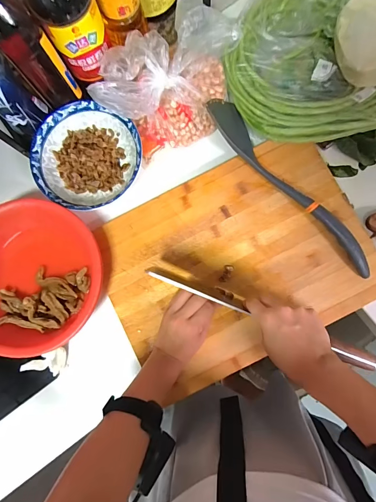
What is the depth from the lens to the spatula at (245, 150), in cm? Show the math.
Opposite edges: (208, 101), (369, 277)
Physical span parallel to the image plane ≈ 37.1 cm
Span in the image = √((369 − 208)² + (277 − 101)²) = 239 px
Focal length ≈ 310 px
Depth = focal length × physical span / span in the image = 310 × 37.1 / 239 = 48.1 cm
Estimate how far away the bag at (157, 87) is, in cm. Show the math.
Opposite edges: (127, 35), (212, 132)
Physical span parallel to the image plane ≈ 19.8 cm
Span in the image = √((212 − 127)² + (132 − 35)²) = 129 px
Depth = focal length × physical span / span in the image = 310 × 19.8 / 129 = 47.6 cm
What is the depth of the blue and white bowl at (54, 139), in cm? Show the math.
Opposite edges: (29, 155), (141, 155)
Physical span parallel to the image plane ≈ 18.5 cm
Span in the image = 141 − 29 = 112 px
Depth = focal length × physical span / span in the image = 310 × 18.5 / 112 = 51.2 cm
